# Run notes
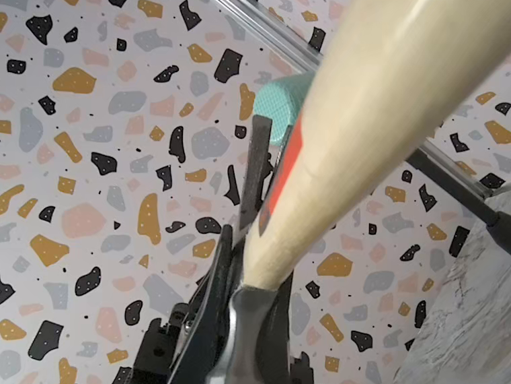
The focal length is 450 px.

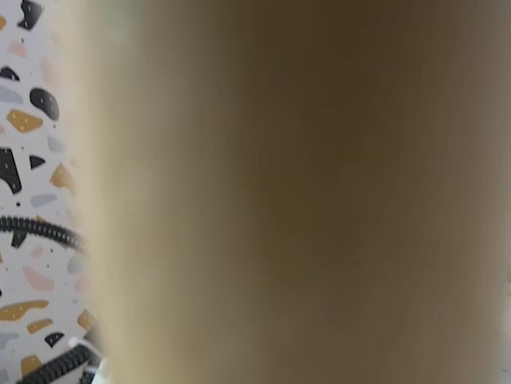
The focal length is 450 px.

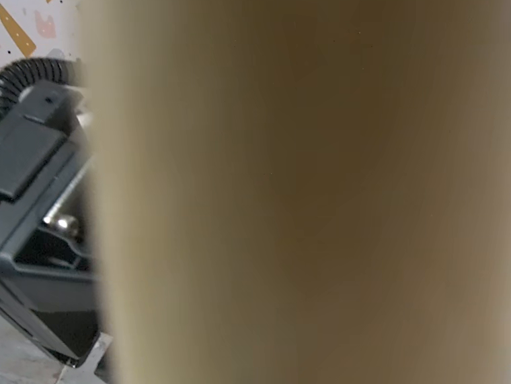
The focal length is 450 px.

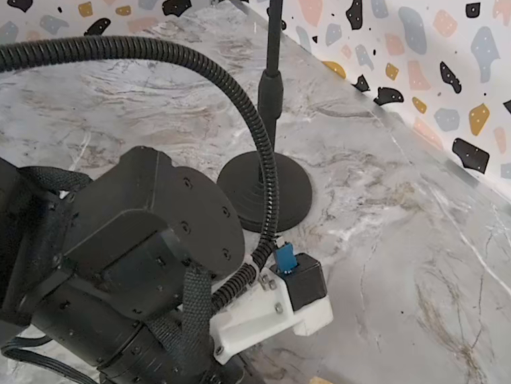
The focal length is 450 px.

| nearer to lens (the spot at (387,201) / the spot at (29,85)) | The spot at (387,201). |
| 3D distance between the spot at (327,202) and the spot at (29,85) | 42.2 cm. |
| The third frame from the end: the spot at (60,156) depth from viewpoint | 69.0 cm. |
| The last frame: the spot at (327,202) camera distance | 55.0 cm. |
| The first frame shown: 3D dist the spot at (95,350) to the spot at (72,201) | 21.8 cm. |
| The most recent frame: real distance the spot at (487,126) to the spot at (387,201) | 16.9 cm. |
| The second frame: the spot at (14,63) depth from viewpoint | 65.6 cm. |
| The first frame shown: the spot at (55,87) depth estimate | 78.5 cm. |
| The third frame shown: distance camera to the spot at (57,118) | 16.3 cm. |
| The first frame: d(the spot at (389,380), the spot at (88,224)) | 54.7 cm. |
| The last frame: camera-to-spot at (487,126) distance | 58.4 cm. |
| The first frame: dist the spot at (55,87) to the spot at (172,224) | 26.5 cm. |
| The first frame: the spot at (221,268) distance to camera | 21.0 cm. |
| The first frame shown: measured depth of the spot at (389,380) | 72.2 cm. |
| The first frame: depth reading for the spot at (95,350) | 69.8 cm. |
